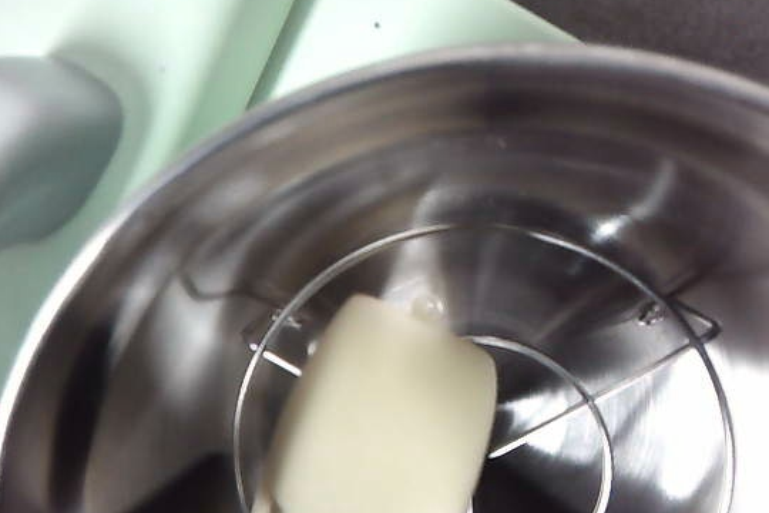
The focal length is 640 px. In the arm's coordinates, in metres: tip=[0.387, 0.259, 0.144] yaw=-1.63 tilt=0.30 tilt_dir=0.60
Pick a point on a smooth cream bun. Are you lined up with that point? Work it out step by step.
Smooth cream bun: at (372, 465)
Spot straight below the gripper: (352, 472)
Error right in the picture ≈ 0.007 m
Error up in the picture ≈ 0.008 m
Picture right, in the arm's axes = (cos(yaw), sin(yaw)) = (cos(-1.63), sin(-1.63)) = (-0.059, -0.998)
Picture up, in the arm's axes = (-sin(yaw), cos(yaw)) = (0.998, -0.059)
Move = error right × picture right + error up × picture up = 0.007 × (-0.059, -0.998) + 0.008 × (0.998, -0.059) = (0.008, -0.007) m
New position = tip + move = (0.387, 0.259) + (0.008, -0.007) = (0.395, 0.252) m
Distance to move = √(0.008² + (-0.007)²) = 0.011 m
Lined up (within 0.02 m)? 0.011 < 0.02, so yes
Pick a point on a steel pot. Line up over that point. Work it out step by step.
Steel pot: at (138, 307)
Spot straight below the gripper: (352, 472)
Error right in the picture ≈ -0.031 m
Error up in the picture ≈ 0.034 m
Picture right, in the arm's axes = (cos(yaw), sin(yaw)) = (cos(-1.63), sin(-1.63)) = (-0.059, -0.998)
Picture up, in the arm's axes = (-sin(yaw), cos(yaw)) = (0.998, -0.059)
Move = error right × picture right + error up × picture up = -0.031 × (-0.059, -0.998) + 0.034 × (0.998, -0.059) = (0.036, 0.029) m
New position = tip + move = (0.387, 0.259) + (0.036, 0.029) = (0.423, 0.288) m
Distance to move = √(0.036² + 0.029²) = 0.046 m
Already lined up (within 0.02 m)? 0.046 ≥ 0.02, so no
